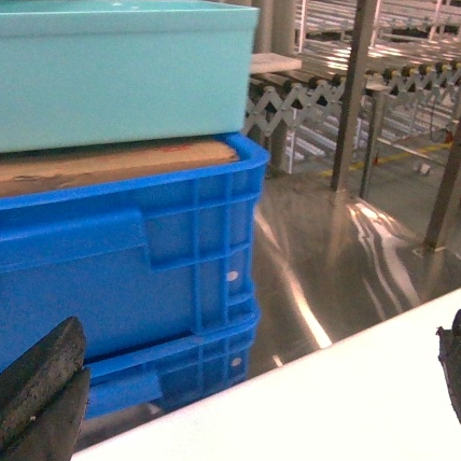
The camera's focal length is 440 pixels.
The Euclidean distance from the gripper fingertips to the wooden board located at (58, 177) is eleven inches.
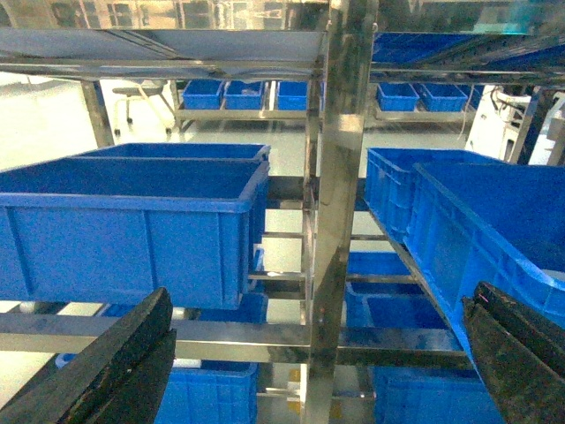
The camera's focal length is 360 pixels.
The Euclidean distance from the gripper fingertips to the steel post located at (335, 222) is eleven inches.
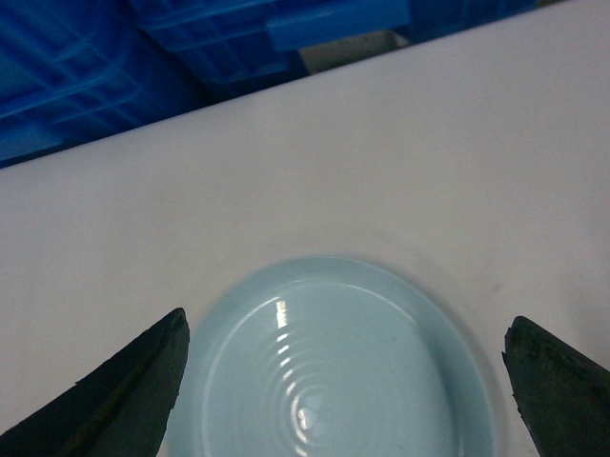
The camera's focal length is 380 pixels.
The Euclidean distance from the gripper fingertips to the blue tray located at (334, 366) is six inches.
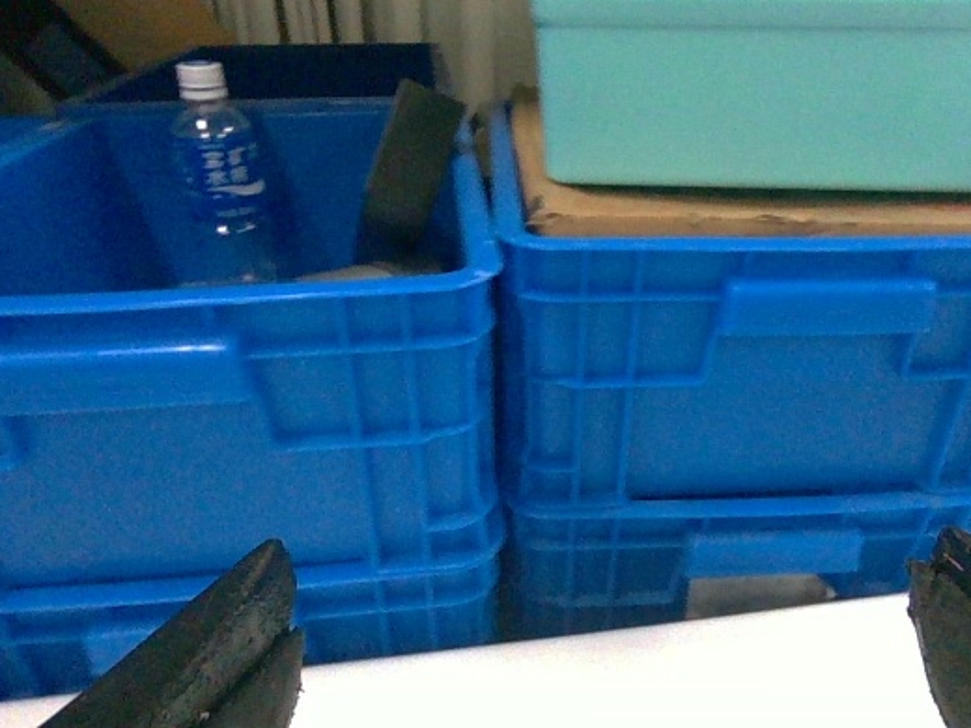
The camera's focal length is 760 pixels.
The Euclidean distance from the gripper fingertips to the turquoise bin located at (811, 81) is fifteen inches.
